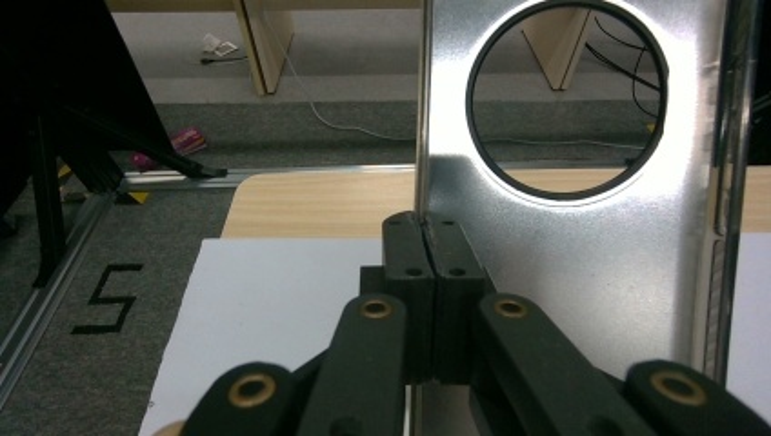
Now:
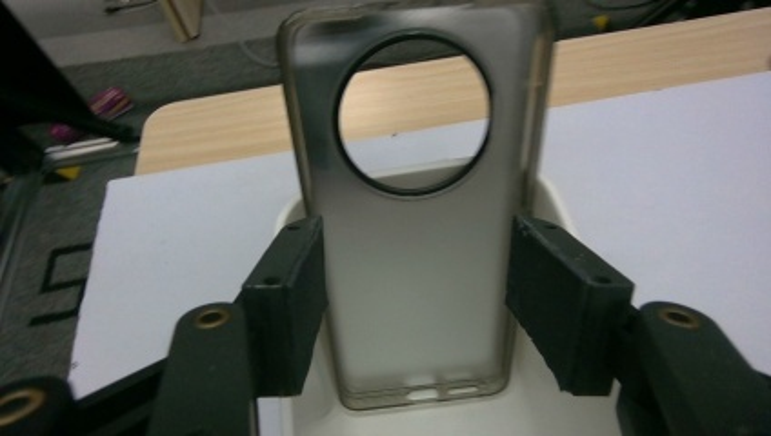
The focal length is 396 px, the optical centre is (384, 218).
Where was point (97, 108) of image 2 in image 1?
[176, 143]
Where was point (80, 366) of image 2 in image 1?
[156, 405]
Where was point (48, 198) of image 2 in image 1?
[115, 217]
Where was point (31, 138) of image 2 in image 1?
[115, 162]
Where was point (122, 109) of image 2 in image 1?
[196, 147]
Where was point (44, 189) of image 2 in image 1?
[114, 208]
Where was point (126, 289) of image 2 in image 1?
[203, 342]
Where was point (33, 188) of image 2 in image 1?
[106, 206]
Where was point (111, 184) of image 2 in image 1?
[203, 243]
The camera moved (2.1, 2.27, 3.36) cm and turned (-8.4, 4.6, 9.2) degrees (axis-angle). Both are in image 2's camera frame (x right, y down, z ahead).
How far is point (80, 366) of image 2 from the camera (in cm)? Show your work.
In image 1: (156, 405)
Lens distortion: small
Without the rotation = (156, 405) rotated by (8.4, -4.6, -9.2) degrees = (156, 380)
Parallax in x = 156 - 80 = 76 px
Pixels from centre = 156 - 384 = -228 px
Depth = (focal length × move right - pixels from centre × move ahead) / parallax = (396 × 2.1 - (-228) × 3.36) / 76 = (831.6 - (-766.08)) / 76 = 1597.68 / 76 = 21.0 cm
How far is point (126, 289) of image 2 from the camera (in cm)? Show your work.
In image 1: (203, 342)
Lens distortion: small
Without the rotation = (203, 342) rotated by (8.4, -4.6, -9.2) degrees = (189, 314)
Parallax in x = 189 - 126 = 63 px
Pixels from centre = 189 - 384 = -195 px
Depth = (focal length × move right - pixels from centre × move ahead) / parallax = (396 × 2.1 - (-195) × 3.36) / 63 = (831.6 - (-655.2)) / 63 = 1486.8 / 63 = 23.6 cm
